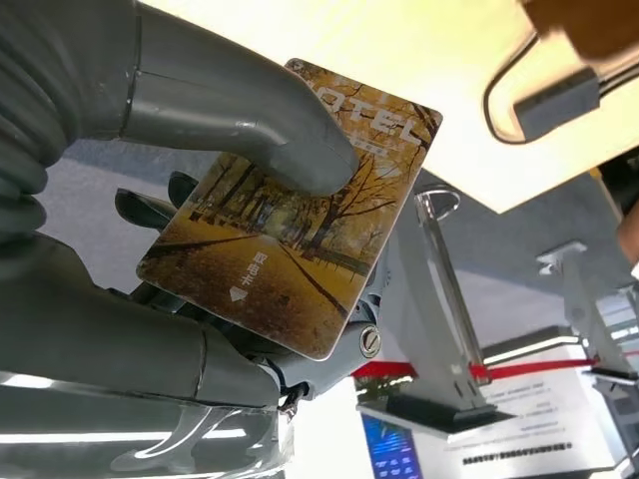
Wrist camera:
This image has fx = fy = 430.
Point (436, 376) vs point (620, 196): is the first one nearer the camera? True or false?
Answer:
False
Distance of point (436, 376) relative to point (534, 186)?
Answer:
About 37.4 in
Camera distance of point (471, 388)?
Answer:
About 52.6 in
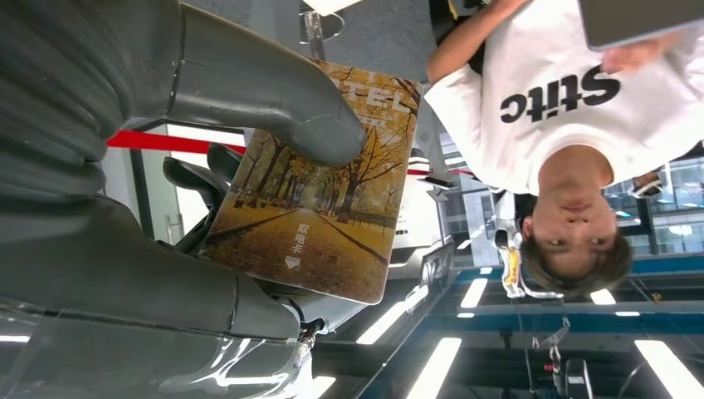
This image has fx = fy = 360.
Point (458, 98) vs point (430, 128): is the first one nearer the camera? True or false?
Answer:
True
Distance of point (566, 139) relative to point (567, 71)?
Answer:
About 5.5 in
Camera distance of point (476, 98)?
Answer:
About 34.8 in
